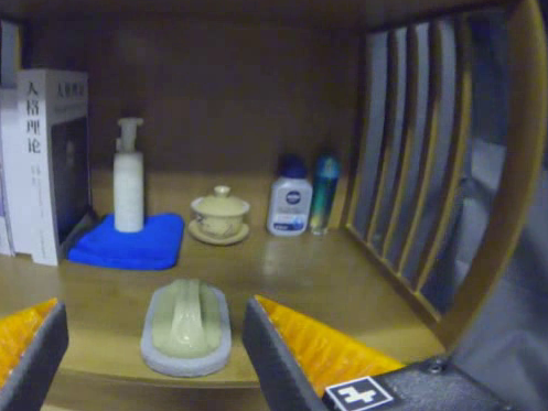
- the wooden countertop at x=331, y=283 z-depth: 0.438 m.
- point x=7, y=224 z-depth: 0.353 m.
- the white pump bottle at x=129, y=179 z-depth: 0.471 m.
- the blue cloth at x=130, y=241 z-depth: 0.449 m.
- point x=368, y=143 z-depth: 0.536 m.
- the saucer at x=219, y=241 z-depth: 0.498 m.
